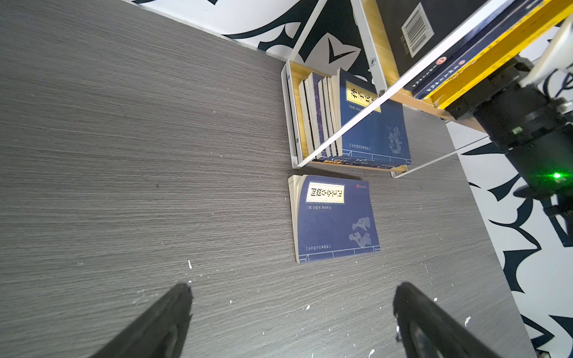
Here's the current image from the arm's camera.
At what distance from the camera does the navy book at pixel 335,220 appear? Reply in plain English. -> I'd say 37.7 cm.
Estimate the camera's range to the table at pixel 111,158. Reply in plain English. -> Close to 26.2 cm.
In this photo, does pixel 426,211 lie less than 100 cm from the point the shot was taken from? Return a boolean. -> True
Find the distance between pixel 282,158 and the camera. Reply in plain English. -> Approximately 38.0 cm.
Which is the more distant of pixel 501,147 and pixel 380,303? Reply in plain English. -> Pixel 380,303 is further away.
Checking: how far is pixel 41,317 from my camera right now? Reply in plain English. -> The depth is 20.1 cm.
